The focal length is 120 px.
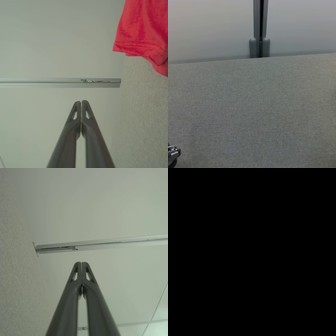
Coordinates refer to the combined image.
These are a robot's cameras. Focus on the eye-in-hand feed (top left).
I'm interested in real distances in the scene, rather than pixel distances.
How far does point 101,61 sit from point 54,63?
28.6 cm

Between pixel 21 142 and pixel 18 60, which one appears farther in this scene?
pixel 21 142

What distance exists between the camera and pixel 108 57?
69.0cm

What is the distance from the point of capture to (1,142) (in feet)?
2.794

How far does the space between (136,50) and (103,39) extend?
19.99 inches

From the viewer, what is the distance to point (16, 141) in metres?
0.854

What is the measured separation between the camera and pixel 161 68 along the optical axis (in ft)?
0.517

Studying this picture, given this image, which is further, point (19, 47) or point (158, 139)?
point (19, 47)

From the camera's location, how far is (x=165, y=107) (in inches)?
7.27

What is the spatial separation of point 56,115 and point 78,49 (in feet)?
1.547

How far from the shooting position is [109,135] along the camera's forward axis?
0.864 m

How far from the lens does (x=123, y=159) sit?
35.3 centimetres

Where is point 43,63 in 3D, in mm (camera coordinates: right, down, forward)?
(-253, -124, 709)

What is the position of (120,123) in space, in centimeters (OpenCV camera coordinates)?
(12.5, 13.6, 39.0)

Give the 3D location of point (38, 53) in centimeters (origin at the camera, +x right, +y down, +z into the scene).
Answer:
(-27.4, -18.3, 69.0)

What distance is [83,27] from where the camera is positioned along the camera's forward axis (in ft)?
2.108

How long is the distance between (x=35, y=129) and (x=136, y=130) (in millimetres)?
785

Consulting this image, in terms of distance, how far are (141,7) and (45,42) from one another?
0.599 meters

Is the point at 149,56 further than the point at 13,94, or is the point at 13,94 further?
the point at 13,94

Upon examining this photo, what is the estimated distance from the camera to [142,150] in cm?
23.8

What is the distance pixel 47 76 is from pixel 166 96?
0.662 meters

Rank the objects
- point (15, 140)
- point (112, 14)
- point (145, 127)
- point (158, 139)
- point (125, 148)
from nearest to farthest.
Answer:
point (158, 139)
point (145, 127)
point (125, 148)
point (112, 14)
point (15, 140)

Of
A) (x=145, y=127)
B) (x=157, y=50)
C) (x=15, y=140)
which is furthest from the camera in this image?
(x=15, y=140)
